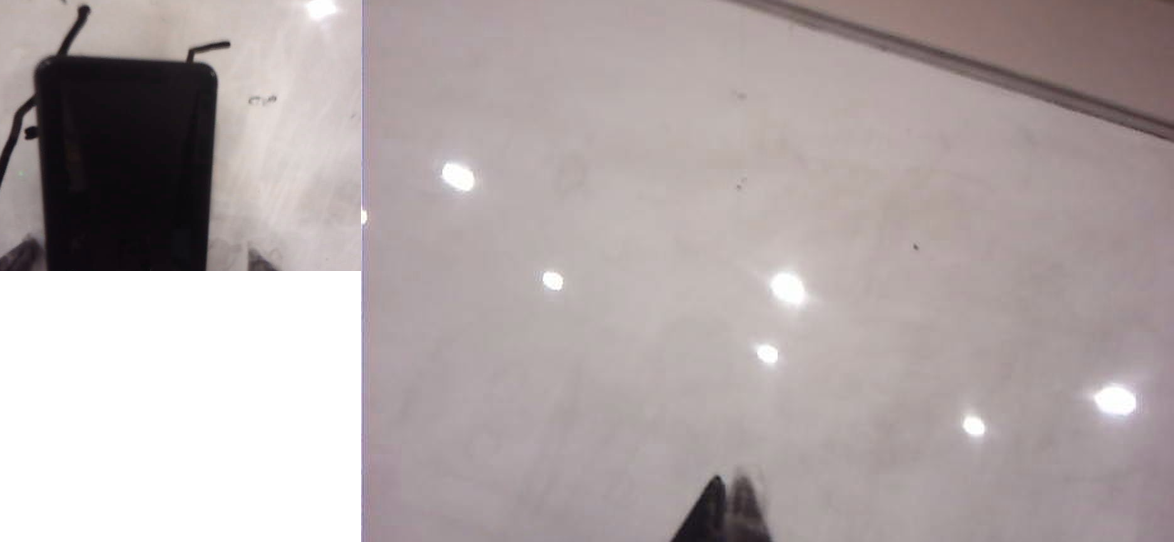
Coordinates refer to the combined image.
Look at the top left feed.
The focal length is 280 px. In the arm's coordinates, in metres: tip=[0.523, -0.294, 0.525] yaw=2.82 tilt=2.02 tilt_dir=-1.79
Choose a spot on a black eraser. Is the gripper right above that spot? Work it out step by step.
Black eraser: pixel (126, 171)
Where the gripper would land: (138, 253)
Error right in the picture ≈ -0.011 m
Error up in the picture ≈ 0.004 m
Picture right, in the arm's axes = (cos(yaw), sin(yaw)) = (cos(2.82), sin(2.82)) = (-0.949, 0.316)
Picture up, in the arm's axes = (-sin(yaw), cos(yaw)) = (-0.316, -0.949)
Move = error right · picture right + error up · picture up = -0.011 · (-0.949, 0.316) + 0.004 · (-0.316, -0.949) = (0.009, -0.007) m
New position = tip + move = (0.523, -0.294) + (0.009, -0.007) = (0.532, -0.301) m
Distance to move = √(0.009² + (-0.007)²) = 0.011 m
Lined up (within 0.02 m)? 0.011 < 0.02, so yes
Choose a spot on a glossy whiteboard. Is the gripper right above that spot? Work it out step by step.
Glossy whiteboard: pixel (285, 176)
Where the gripper would land: (138, 253)
Error right in the picture ≈ 0.054 m
Error up in the picture ≈ 0.028 m
Picture right, in the arm's axes = (cos(yaw), sin(yaw)) = (cos(2.82), sin(2.82)) = (-0.949, 0.316)
Picture up, in the arm's axes = (-sin(yaw), cos(yaw)) = (-0.316, -0.949)
Move = error right · picture right + error up · picture up = 0.054 · (-0.949, 0.316) + 0.028 · (-0.316, -0.949) = (-0.060, -0.010) m
New position = tip + move = (0.523, -0.294) + (-0.060, -0.010) = (0.463, -0.304) m
Distance to move = √((-0.060)² + (-0.010)²) = 0.061 m
Lined up (within 0.02 m)? 0.061 ≥ 0.02, so no
